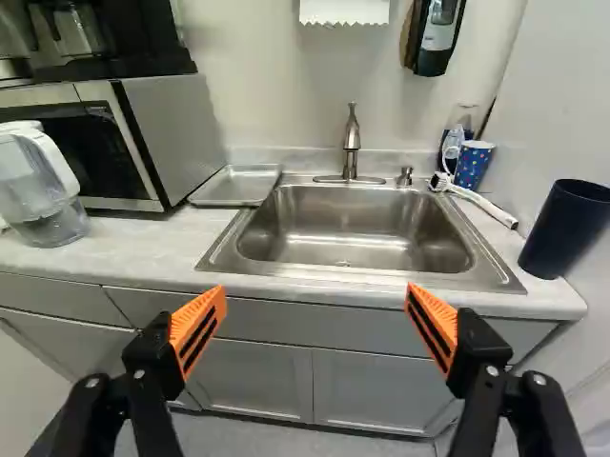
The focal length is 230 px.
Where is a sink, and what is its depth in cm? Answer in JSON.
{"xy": [355, 229], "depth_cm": 84.9}
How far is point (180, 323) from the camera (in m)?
0.130
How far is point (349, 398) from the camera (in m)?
0.688
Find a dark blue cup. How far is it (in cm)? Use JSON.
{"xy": [567, 229], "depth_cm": 35.9}
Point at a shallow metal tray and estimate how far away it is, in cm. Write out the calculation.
Location: (235, 186)
Opposite edges: (199, 187), (274, 185)
Size in the image = √((274 - 199)² + (187 - 185)²) = 75 px
True size ≈ 24.3 cm
Distance = focal length × true size / size in the image = 230 × 24.3 / 75 = 74.5 cm
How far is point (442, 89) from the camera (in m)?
0.717
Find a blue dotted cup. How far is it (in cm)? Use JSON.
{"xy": [474, 165], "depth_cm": 67.0}
